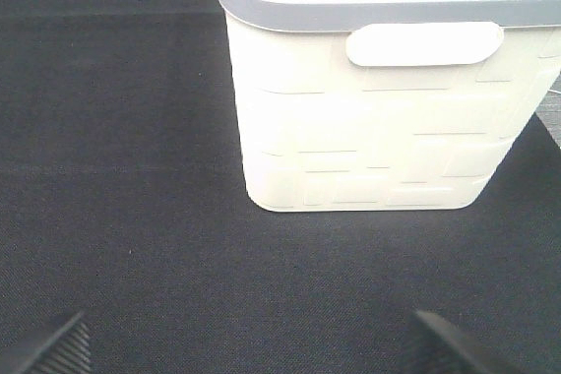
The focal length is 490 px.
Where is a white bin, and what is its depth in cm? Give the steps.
Position in the image: (373, 118)
Endpoints: (236, 106), (537, 106)
Apparent size = 537 - 236 = 301 px
Physical size ≈ 21.2 cm
Depth = focal length * physical size / apparent size = 490 * 21.2 / 301 = 34.5 cm
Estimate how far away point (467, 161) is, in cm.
39.7
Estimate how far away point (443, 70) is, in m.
0.32
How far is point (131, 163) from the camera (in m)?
0.50
